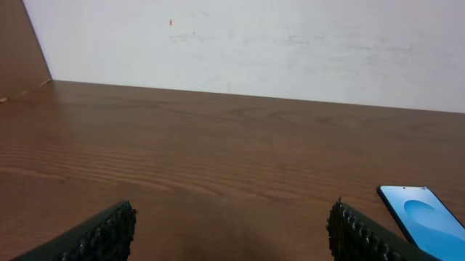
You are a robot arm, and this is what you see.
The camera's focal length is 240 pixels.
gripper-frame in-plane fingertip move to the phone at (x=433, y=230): 24.0 centimeters right and 15.9 centimeters down
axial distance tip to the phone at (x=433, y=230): 12.9 centimeters
